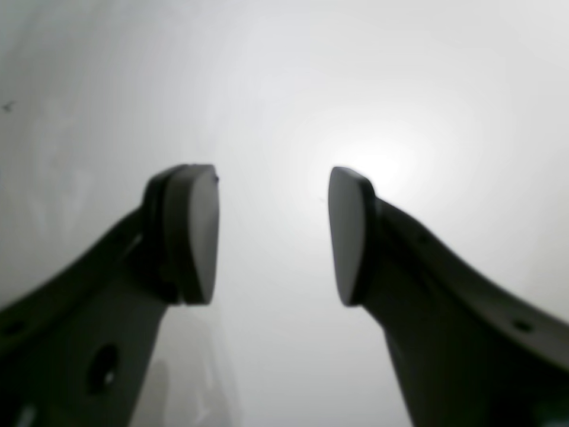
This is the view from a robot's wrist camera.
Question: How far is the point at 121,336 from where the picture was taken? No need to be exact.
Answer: approx. 7 cm

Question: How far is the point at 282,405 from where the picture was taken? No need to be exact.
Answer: approx. 25 cm

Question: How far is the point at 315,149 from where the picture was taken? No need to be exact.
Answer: approx. 28 cm

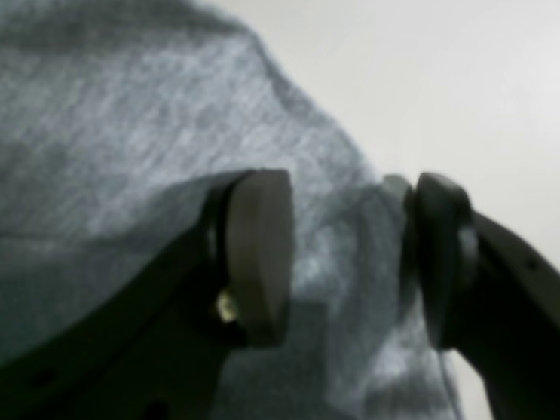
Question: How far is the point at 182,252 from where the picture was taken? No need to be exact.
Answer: approx. 9 cm

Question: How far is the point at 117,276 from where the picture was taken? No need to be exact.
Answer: approx. 13 cm

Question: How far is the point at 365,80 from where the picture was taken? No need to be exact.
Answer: approx. 11 cm

